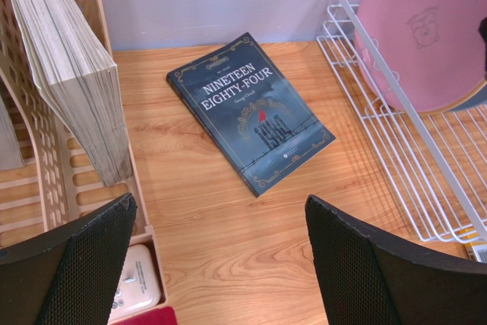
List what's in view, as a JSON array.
["book", "white wire rack", "pink round object", "beige plastic basket", "thick stack of pages", "pale rounded case", "red item", "wooden surface", "gripper fingers"]
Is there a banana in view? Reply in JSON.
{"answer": "no"}
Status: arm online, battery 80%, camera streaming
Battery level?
80%
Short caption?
Dark book on a wooden surface
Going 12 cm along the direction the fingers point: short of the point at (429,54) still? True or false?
True.
